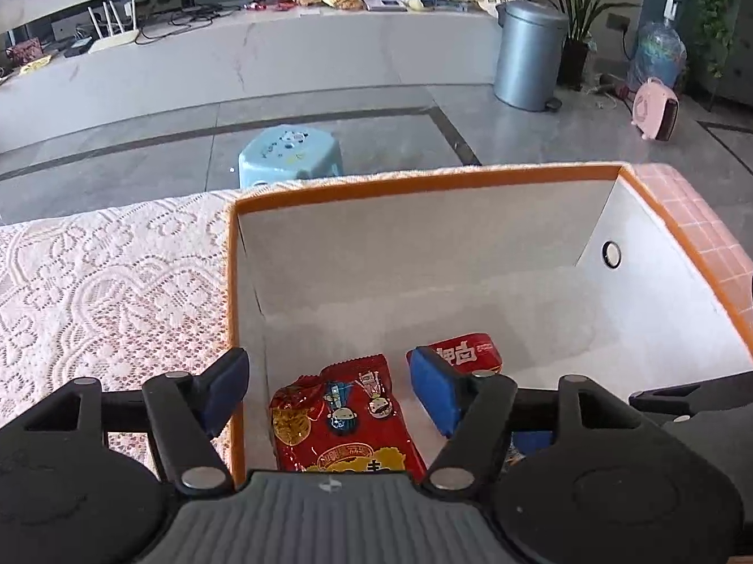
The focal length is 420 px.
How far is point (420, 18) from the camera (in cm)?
135.4
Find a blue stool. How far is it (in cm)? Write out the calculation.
Pixel: (291, 152)
Edge pixels: (237, 160), (339, 147)
Apparent size = sqrt((339 - 237)^2 + (160 - 147)^2) = 103 px
Real size ≈ 24.4 cm
Depth = focal length * real size / apparent size = 420 * 24.4 / 103 = 99.5 cm
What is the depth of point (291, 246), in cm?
28.0
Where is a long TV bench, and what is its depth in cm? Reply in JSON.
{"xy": [215, 53], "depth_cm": 136.0}
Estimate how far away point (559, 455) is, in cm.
6.0
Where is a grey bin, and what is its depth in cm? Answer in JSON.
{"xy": [529, 53], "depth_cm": 129.1}
